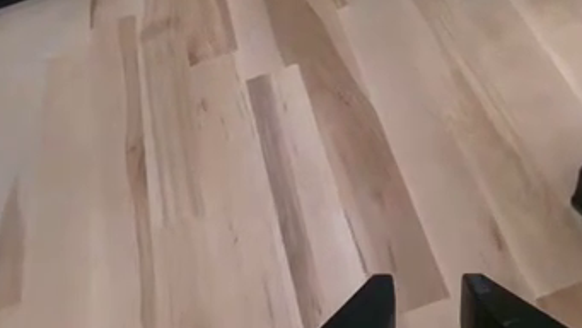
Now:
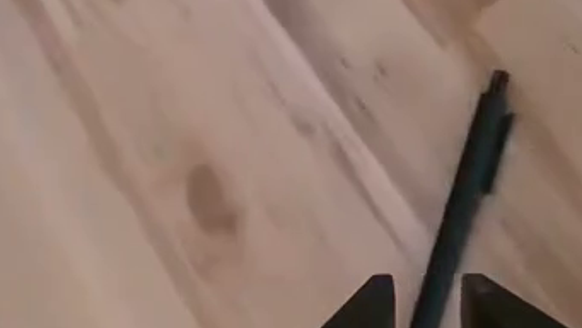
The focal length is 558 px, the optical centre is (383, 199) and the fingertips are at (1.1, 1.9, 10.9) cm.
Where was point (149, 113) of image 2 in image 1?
[186, 296]
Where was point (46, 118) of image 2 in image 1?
[118, 274]
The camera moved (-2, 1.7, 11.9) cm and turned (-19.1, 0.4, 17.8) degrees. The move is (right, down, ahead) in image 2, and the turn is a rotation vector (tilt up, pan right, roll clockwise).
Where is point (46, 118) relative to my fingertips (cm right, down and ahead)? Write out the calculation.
Match in image 1: (118, 274)
Lens distortion: small
With the camera's turn undone = (118, 274) rotated by (19.1, -0.4, -17.8) degrees = (123, 167)
Shift in x = 123 − 46 = 77 px
Pixels from centre = 123 − 383 = -260 px
Depth = (focal length × move right − pixels from centre × move ahead) / shift = (558 × (-2) − (-260) × 11.9) / 77 = (-1116 − (-3094)) / 77 = 1978 / 77 = 25.7 cm
Right of the camera ≈ -15.7 cm
Down from the camera ≈ -3.8 cm
Offset = (right, down, depth) − fingertips = (-15.7, -3.8, 25.7) − (1.1, 1.9, 10.9) = (-16.8, -5.7, 14.8) cm
Between the fingers? no
